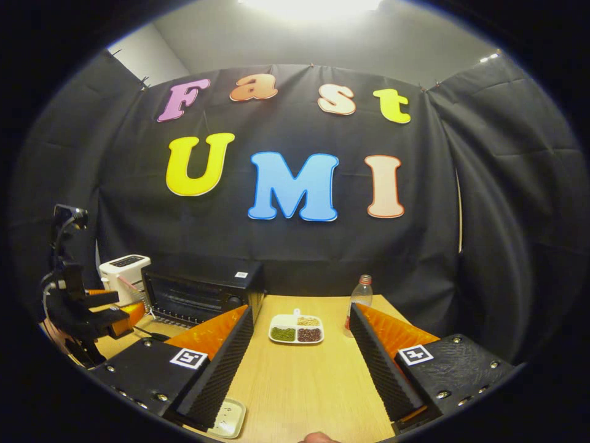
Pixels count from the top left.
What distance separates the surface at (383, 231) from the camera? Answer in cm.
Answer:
69.9 cm.
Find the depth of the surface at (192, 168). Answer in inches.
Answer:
27.8 in.
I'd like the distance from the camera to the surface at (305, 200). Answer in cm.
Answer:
69.8 cm.
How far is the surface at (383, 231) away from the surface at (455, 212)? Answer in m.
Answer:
0.399 m.
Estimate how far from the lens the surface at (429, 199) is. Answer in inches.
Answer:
27.1 in.
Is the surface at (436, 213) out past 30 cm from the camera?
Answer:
Yes.
